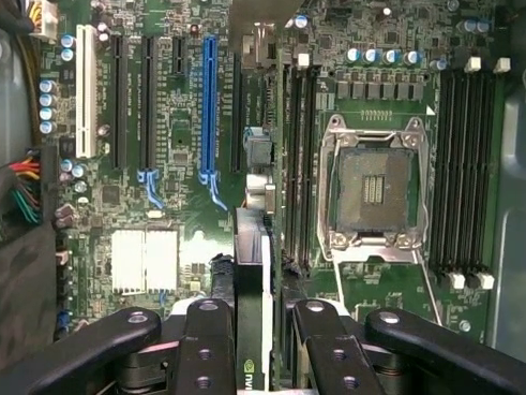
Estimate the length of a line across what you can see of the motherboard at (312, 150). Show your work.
True size ~ 30.6 cm
Edge pixels: (59, 150), (498, 150)
Size in the image = 498 - 59 = 439 px
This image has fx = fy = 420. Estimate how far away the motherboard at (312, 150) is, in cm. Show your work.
Distance = focal length * true size / size in the image = 420 * 30.6 / 439 = 29.3 cm
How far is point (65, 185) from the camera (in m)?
0.29
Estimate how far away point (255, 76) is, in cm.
28.6
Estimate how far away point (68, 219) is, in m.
0.29
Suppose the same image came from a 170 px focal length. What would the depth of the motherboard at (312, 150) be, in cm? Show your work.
Distance = focal length * true size / size in the image = 170 * 30.6 / 439 = 11.8 cm
